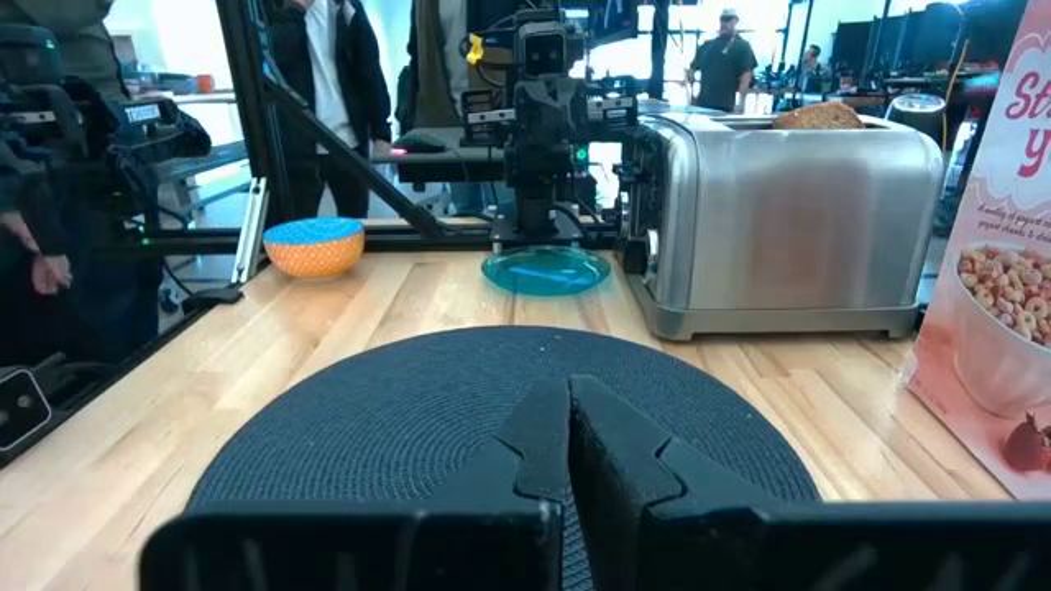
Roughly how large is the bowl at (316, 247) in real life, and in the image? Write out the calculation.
Real span ≈ 11.2 cm
Edge pixels: (265, 248), (362, 248)
Apparent span = 362 - 265 = 97 px
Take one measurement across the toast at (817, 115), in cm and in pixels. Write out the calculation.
Real span ≈ 6.4 cm
Edge pixels: (782, 115), (856, 115)
Apparent span = 856 - 782 = 74 px
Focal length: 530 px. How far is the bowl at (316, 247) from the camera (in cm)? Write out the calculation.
Depth = focal length * real span / apparent span = 530 * 11.2 / 97 = 61.2 cm
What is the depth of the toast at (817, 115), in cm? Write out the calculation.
Depth = focal length * real span / apparent span = 530 * 6.4 / 74 = 45.8 cm
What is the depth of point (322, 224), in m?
0.706
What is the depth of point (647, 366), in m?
0.457
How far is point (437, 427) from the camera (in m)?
0.378
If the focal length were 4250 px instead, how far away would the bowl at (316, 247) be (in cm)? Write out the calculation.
Depth = focal length * real span / apparent span = 4250 * 11.2 / 97 = 490.7 cm
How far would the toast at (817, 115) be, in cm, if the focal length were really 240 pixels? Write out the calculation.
Depth = focal length * real span / apparent span = 240 * 6.4 / 74 = 20.8 cm
